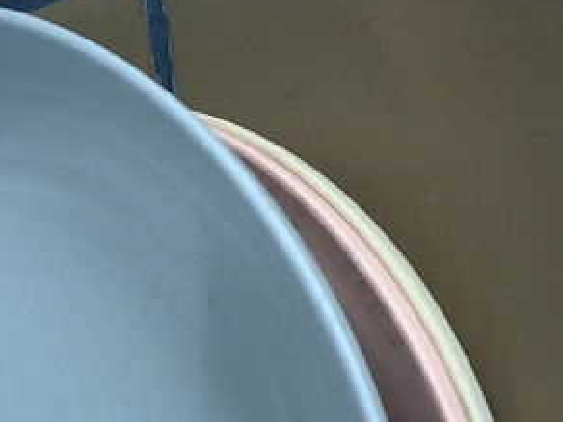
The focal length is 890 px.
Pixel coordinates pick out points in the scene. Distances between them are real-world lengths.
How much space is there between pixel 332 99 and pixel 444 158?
0.039 meters

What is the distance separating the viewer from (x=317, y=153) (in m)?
0.253

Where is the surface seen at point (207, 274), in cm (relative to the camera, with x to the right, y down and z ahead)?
(-1.7, 1.5, 21.1)

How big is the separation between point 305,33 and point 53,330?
109 mm

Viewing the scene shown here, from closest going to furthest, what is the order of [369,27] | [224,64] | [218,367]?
[218,367] < [369,27] < [224,64]

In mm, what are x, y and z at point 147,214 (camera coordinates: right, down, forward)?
(-32, 1, 218)

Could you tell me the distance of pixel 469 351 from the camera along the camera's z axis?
0.749 feet

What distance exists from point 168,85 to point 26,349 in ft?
0.351

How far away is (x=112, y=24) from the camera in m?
0.303

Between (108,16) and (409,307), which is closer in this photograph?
(409,307)

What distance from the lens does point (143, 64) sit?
0.293 metres

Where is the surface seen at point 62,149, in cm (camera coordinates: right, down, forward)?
(-5.4, -1.6, 22.4)

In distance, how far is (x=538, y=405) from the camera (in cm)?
22.0

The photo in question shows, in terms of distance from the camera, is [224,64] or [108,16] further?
[108,16]

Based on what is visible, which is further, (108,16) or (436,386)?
(108,16)

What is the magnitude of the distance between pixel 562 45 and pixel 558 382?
0.082 m

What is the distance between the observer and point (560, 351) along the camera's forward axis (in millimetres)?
216

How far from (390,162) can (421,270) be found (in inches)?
1.19

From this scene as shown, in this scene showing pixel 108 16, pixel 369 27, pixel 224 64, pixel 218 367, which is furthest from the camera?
pixel 108 16

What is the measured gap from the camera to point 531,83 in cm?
21.5

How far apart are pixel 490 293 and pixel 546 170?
35mm

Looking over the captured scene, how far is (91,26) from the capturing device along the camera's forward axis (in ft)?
1.014

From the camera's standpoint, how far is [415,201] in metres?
0.237
